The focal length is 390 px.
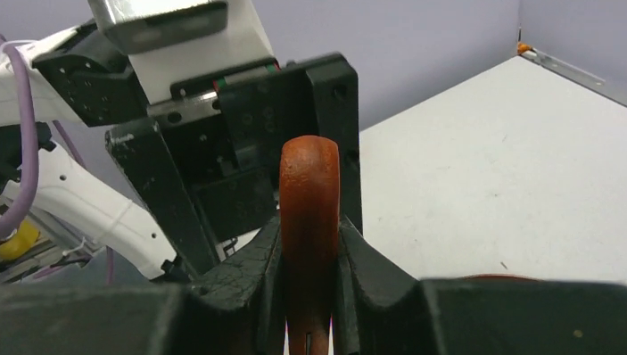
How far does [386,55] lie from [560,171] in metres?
0.39

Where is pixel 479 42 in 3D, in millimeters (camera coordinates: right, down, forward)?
(366, -298, 841)

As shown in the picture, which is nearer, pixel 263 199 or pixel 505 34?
pixel 263 199

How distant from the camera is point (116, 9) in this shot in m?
0.12

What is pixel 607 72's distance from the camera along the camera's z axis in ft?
2.30

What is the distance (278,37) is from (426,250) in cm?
44.2

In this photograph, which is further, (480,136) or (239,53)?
(480,136)

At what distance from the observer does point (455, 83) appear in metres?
0.89

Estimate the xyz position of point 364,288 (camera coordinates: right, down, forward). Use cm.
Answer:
(1.0, 2.2, 7.7)

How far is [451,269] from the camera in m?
0.53

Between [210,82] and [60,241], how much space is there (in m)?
0.67

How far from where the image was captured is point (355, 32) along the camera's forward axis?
28.90 inches

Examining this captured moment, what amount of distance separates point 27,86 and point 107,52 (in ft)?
0.26

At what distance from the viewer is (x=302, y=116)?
185 millimetres

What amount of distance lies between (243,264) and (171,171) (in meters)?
0.08

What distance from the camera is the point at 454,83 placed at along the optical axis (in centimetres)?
88.6

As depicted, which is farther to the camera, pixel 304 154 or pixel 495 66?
pixel 495 66

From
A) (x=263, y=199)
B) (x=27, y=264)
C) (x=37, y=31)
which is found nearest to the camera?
(x=263, y=199)

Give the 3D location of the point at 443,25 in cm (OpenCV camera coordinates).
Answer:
(26.9, -31.3, 78.7)

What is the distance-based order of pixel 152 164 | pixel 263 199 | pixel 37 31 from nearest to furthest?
pixel 152 164, pixel 263 199, pixel 37 31

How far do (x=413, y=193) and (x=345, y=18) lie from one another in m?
0.34

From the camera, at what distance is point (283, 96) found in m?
0.17

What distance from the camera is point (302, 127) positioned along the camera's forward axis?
0.619 ft
